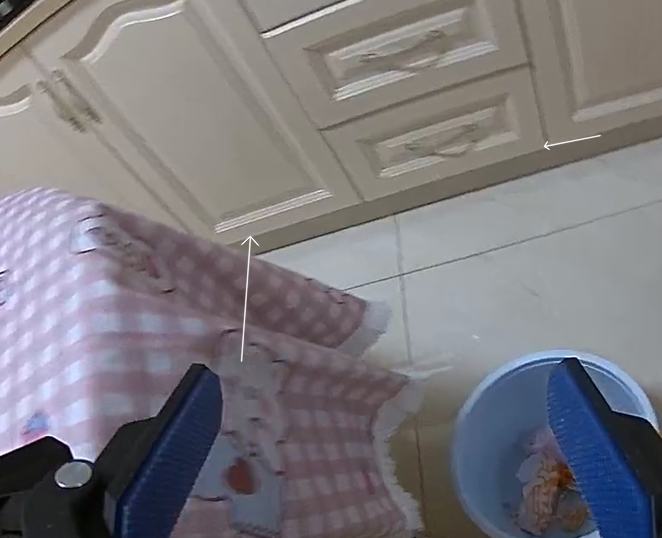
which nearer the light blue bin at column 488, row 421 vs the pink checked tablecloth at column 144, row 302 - The pink checked tablecloth
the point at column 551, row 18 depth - 733 mm
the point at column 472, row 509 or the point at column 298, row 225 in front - The point at column 472, row 509
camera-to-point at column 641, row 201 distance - 906 mm
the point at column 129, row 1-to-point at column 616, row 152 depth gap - 266 mm
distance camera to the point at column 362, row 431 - 412 mm
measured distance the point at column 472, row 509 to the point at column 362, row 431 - 224 mm
